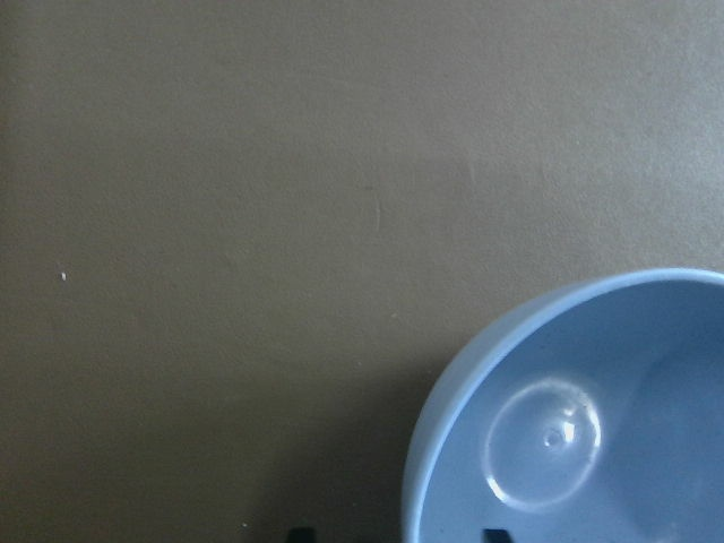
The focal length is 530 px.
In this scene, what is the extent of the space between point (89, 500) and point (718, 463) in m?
0.208

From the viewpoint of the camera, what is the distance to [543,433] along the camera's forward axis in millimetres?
180

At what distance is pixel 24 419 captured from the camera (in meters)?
0.162

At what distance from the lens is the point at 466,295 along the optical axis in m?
0.184

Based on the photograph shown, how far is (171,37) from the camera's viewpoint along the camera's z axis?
6.33 inches

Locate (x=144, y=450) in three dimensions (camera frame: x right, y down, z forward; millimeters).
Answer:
(-70, 57, 169)

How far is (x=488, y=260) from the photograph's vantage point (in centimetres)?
18.4

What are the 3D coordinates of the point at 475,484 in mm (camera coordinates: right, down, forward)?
(38, 70, 175)

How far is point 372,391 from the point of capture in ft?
0.592

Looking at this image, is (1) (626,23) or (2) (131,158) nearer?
(2) (131,158)

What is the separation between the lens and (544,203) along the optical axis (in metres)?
0.186

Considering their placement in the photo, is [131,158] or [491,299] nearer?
[131,158]

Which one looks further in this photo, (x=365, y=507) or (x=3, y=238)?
(x=365, y=507)

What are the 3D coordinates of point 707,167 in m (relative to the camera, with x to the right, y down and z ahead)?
(0.129, -0.040, 0.195)

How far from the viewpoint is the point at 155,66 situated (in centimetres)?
16.1

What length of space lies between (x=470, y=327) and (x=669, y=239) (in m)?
0.083

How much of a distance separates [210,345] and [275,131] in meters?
0.072

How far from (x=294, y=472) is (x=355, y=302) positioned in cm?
6.1

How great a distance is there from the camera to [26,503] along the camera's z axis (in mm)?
164

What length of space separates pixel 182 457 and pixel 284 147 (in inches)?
4.17

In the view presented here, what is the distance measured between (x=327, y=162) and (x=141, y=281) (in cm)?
7.0
